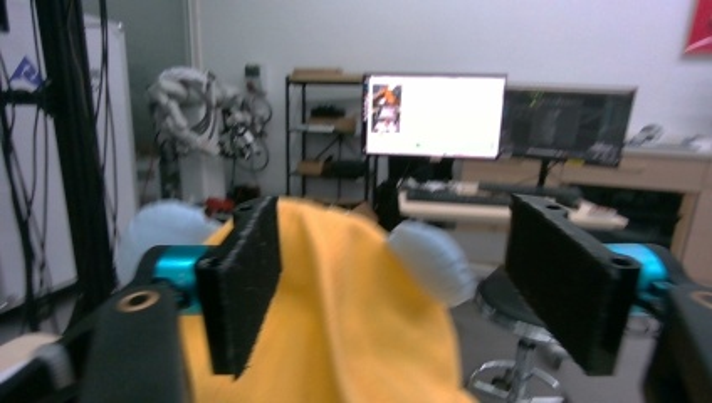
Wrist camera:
Operator: is the point at [548, 32] nearer to camera compared to the spot at [353, 309]
Robot: No
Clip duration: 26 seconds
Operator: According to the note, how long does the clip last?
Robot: The clip lasts 26 seconds.
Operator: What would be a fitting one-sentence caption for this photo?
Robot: A gripper's jaws frame a piece of cloth in a lab with monitors and a stool behind it.
Operator: Estimate the camera's range to the point at [565, 39]. Report lengths in feet. Roughly is fine. Reply in plain English.
Robot: The camera is 8 ft from the point at [565, 39].
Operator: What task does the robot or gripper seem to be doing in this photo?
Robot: Handling a piece of cloth
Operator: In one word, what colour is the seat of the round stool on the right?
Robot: Black
